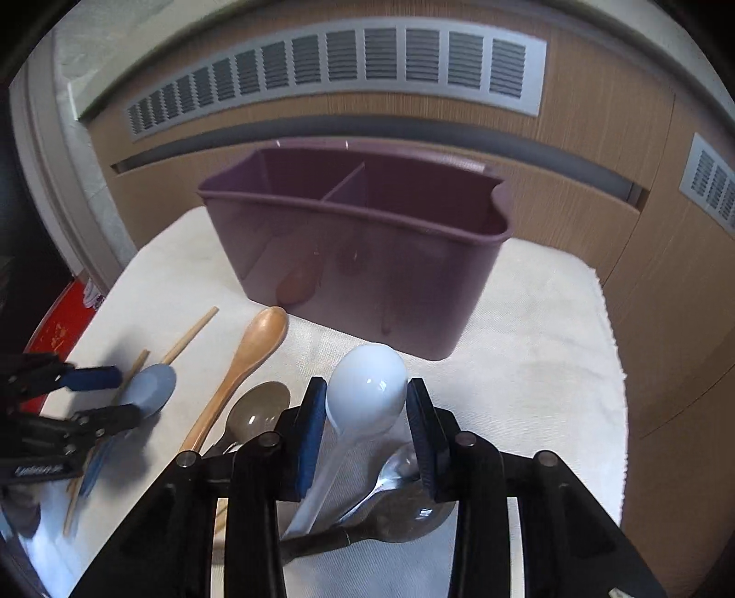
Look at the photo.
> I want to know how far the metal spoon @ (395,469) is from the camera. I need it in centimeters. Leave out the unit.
11.5
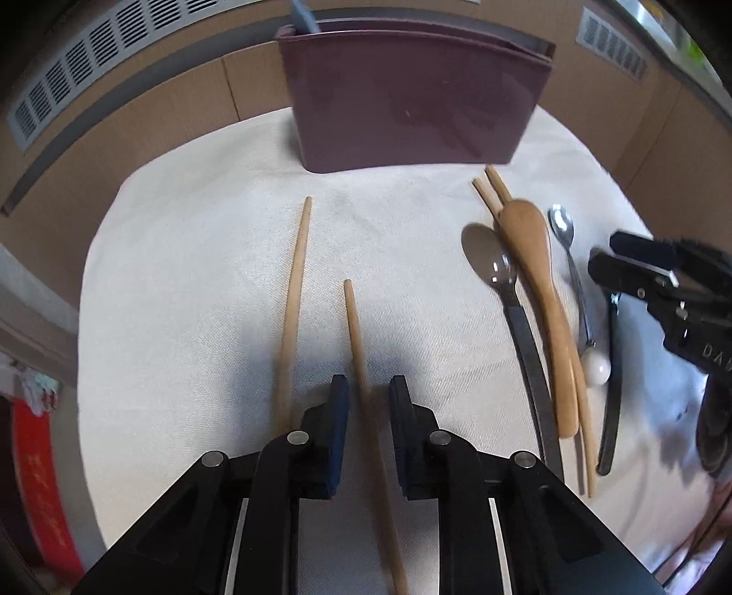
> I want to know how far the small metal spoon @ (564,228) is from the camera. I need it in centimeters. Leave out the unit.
15.6
